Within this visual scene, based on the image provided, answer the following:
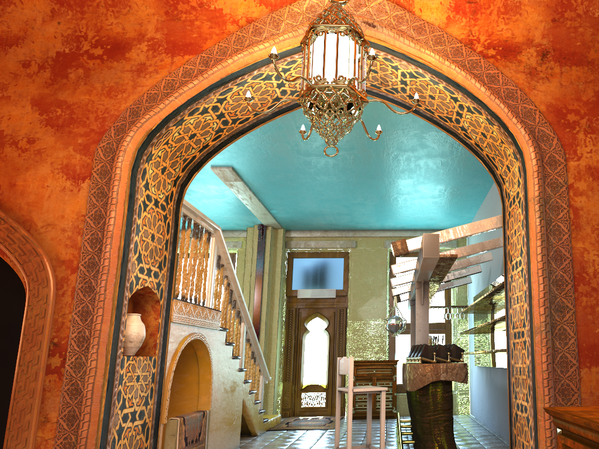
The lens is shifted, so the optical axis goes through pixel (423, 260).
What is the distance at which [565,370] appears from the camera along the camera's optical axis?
4.21 metres

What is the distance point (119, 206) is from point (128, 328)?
3.69 ft

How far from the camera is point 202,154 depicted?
5442 mm

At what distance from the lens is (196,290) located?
6.23 m

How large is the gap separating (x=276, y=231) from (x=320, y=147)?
195 inches

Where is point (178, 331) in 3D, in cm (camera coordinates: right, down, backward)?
(-264, 79, -547)

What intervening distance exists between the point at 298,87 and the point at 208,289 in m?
2.95

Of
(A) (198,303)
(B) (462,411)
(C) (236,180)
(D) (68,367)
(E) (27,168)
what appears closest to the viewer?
(D) (68,367)

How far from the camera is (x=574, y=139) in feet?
15.3

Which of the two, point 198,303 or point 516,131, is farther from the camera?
point 198,303

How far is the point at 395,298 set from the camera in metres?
9.07

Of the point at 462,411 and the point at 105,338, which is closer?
the point at 105,338

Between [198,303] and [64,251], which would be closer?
[64,251]

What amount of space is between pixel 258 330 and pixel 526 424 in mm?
8063

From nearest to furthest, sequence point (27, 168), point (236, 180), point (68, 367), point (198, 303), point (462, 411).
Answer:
point (68, 367)
point (27, 168)
point (198, 303)
point (236, 180)
point (462, 411)

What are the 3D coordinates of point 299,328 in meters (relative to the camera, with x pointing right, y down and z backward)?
(-2.87, 1.66, -12.06)

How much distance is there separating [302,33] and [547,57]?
234 centimetres

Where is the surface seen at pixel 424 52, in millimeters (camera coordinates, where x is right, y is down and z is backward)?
(17, -1950, -4684)

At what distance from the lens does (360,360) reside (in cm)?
1176

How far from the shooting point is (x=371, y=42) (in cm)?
484

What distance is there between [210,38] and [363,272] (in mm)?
7895

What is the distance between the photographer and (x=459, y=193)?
969 cm

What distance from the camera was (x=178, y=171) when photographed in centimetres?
524
